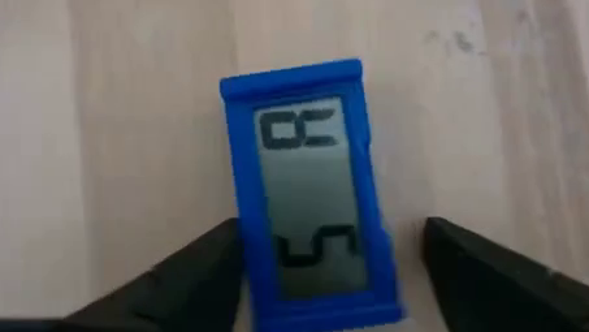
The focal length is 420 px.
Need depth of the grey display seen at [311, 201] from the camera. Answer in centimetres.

around 9.1 centimetres

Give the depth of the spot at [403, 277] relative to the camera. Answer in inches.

around 4.0 inches

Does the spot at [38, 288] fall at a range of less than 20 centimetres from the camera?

yes

